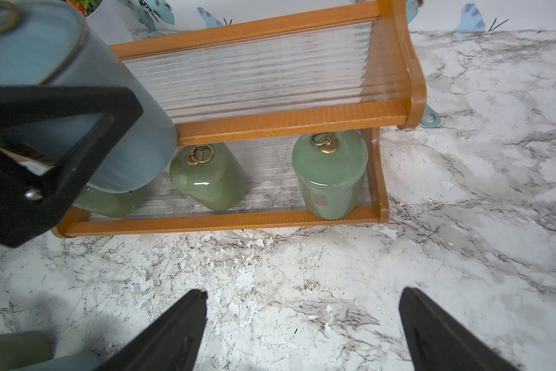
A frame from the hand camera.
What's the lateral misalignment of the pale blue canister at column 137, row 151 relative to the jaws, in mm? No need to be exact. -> 111mm left
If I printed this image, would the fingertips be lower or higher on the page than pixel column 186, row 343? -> Higher
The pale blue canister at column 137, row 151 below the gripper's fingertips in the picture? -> No
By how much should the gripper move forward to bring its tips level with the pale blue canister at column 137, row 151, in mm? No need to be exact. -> About 73mm
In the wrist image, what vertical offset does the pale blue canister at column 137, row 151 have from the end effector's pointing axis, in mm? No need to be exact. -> 43mm up
